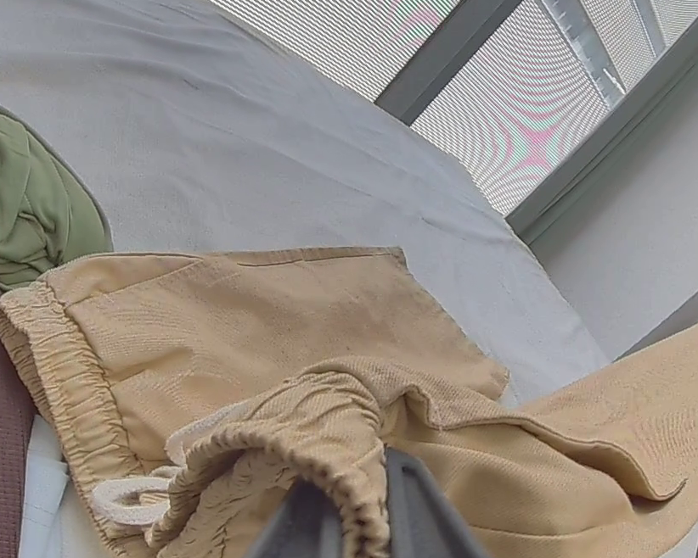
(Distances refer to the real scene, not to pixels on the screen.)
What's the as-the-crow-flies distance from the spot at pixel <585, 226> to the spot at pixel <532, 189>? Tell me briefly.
roughly 0.32 m
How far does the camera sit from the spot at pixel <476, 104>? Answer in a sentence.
That's 1.58 m.
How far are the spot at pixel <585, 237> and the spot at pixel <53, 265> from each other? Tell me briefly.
Close to 2.22 m.
